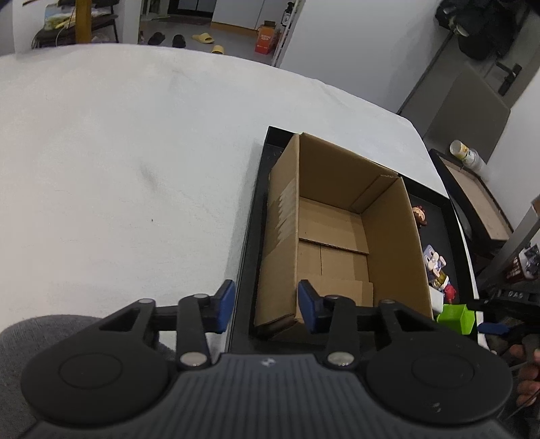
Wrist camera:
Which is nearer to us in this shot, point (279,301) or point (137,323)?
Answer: Point (137,323)
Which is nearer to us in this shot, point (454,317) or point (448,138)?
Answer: Point (454,317)
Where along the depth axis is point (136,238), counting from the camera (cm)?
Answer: ~24.8 cm
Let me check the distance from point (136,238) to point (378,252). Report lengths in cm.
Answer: ~28.6 cm
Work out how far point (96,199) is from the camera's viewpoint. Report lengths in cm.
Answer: ~25.6 cm
